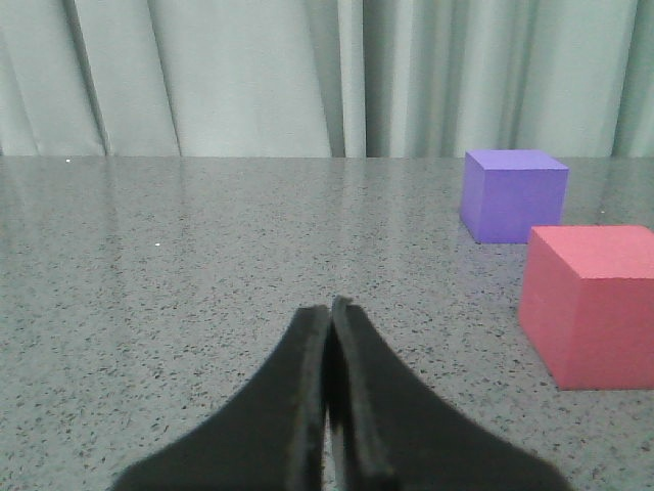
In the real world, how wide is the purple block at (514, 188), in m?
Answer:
About 0.078 m across.
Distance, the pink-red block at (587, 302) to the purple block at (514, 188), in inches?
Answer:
Roughly 6.5 in in a straight line.
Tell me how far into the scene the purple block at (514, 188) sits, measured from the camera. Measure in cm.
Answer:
37.4 cm or so.
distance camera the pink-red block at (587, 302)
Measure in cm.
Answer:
22.1 cm.
